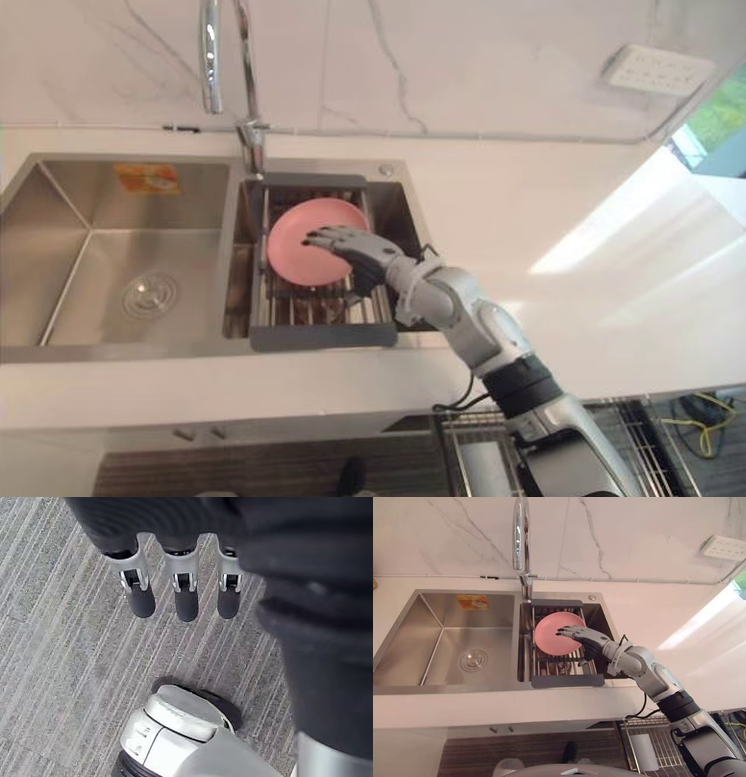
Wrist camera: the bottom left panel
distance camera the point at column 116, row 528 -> Around 4.1 inches
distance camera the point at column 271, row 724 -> Around 23.4 inches
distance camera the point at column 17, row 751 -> Around 25.8 inches
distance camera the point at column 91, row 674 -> Around 25.7 inches
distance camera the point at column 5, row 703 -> Around 26.2 inches
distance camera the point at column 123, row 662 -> Around 25.5 inches
